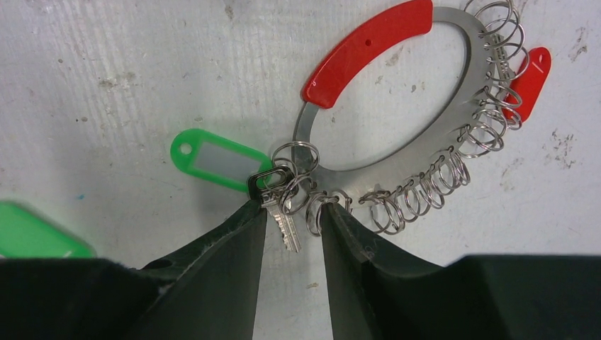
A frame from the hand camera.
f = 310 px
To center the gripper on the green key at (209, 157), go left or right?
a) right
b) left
b

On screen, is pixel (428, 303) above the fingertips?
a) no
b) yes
a

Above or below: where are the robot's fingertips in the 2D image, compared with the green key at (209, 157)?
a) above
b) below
b

